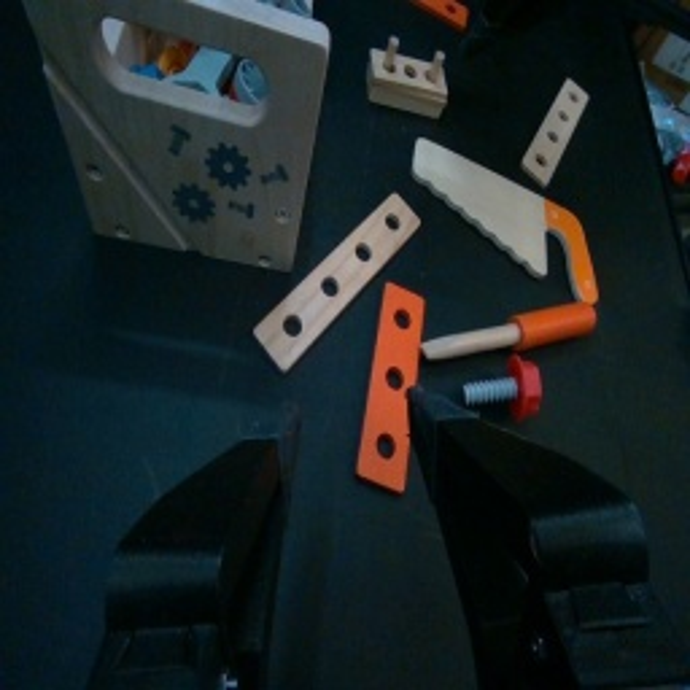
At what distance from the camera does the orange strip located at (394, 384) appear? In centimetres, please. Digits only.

25.4

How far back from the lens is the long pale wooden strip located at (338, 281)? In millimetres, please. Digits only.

266

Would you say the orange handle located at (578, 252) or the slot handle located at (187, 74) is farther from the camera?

orange handle

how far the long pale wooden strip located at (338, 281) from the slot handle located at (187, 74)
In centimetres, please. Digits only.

12.3

